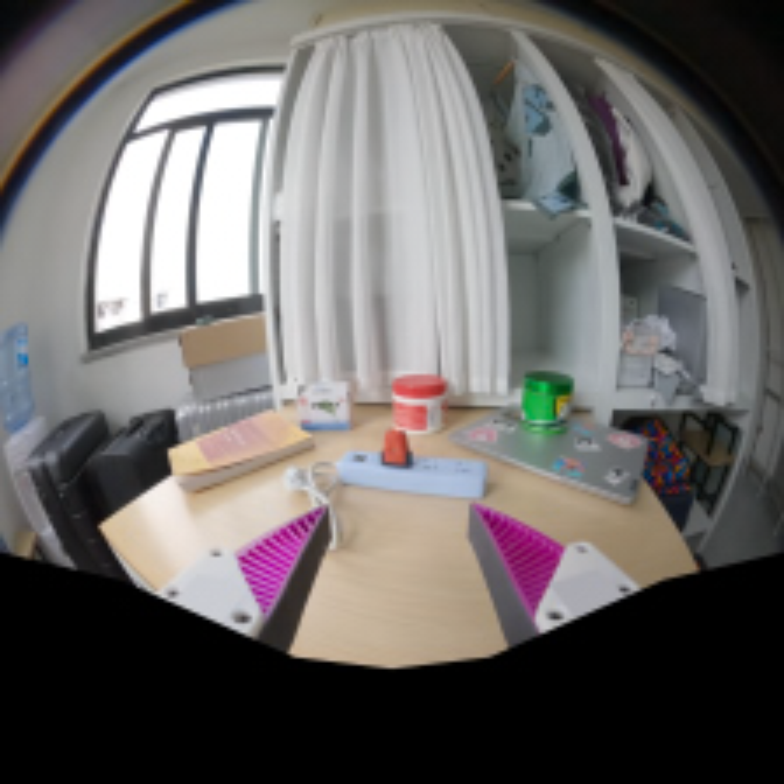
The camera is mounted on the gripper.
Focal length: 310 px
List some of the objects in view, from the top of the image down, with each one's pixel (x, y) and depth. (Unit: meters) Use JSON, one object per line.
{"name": "white curtain", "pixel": [393, 260], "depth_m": 0.601}
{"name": "cardboard box", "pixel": [229, 355], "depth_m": 0.863}
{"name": "small white box", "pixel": [635, 369], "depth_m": 0.553}
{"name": "green jar", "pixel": [544, 393], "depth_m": 0.448}
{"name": "red and white jar", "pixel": [418, 400], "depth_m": 0.518}
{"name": "small white box", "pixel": [320, 404], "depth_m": 0.564}
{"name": "yellow book", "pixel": [264, 439], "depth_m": 0.484}
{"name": "red plug", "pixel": [397, 446], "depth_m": 0.364}
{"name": "silver laptop", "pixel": [603, 460], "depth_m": 0.351}
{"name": "light blue power strip", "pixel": [446, 477], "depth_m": 0.347}

